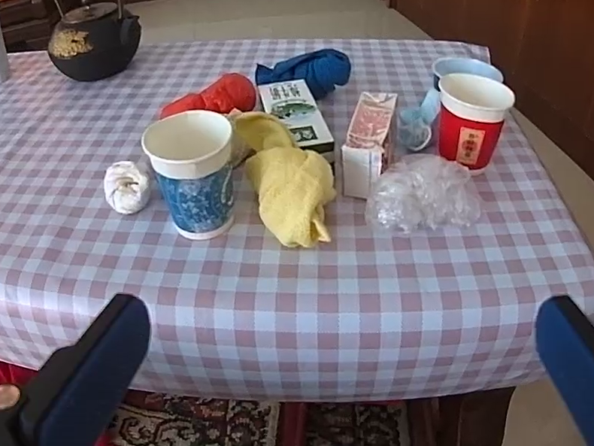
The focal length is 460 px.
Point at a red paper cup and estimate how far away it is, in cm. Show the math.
Position in the image: (474, 121)
Edges: (441, 107), (500, 132)
Span in the image = sqrt((500 - 441)**2 + (132 - 107)**2) = 64 px
True span ~ 5.9 cm
Distance from the camera = focal length * true span / span in the image = 460 * 5.9 / 64 = 42.4 cm
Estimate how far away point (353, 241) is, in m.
0.36
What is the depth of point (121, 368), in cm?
9.1
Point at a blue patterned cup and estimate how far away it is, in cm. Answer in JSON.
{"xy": [192, 174], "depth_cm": 31.0}
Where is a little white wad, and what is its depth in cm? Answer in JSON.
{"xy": [128, 187], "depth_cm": 37.5}
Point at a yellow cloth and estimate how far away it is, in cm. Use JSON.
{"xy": [293, 187], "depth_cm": 33.5}
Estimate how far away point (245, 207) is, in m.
0.39
